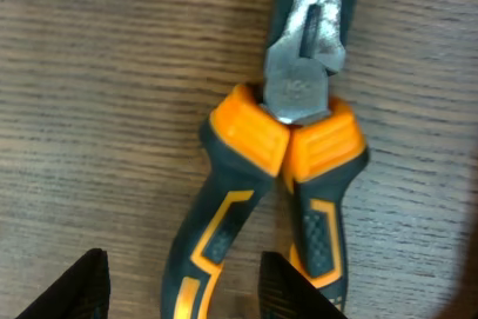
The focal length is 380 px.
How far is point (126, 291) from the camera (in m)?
0.143
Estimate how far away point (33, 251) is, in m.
0.138
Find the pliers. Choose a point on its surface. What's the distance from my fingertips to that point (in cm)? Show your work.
Where the fingertips would meet: pixel (183, 268), depth ≈ 9.5 cm
Pliers: pixel (280, 128), depth ≈ 9.1 cm
Ahead = object depth − fingertip depth = 9.1 − 9.5 = -0.4 cm
Right of the fingertips ≈ 2.3 cm
Down from the fingertips ≈ -3.5 cm
Straight-line distance = √(ahead² + right² + down²) = √((-0.4)² + 2.3² + (-3.5)²) = 4.2 cm
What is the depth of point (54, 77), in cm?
11.0
